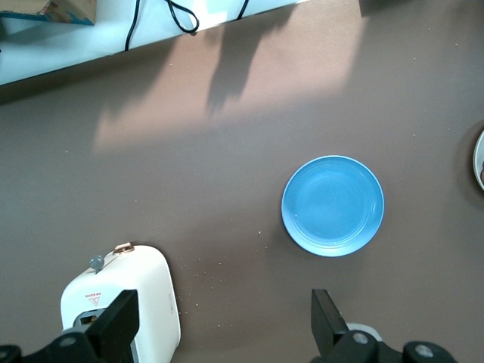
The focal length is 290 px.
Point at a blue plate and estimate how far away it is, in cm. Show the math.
Pixel: (333, 202)
Edge pixels: (281, 206), (383, 206)
Apparent size = 383 − 281 = 102 px
Physical size ≈ 19.7 cm
Depth = focal length × physical size / apparent size = 290 × 19.7 / 102 = 56.0 cm
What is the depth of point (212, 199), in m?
0.589
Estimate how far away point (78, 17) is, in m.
0.544
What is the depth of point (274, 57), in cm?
57.2
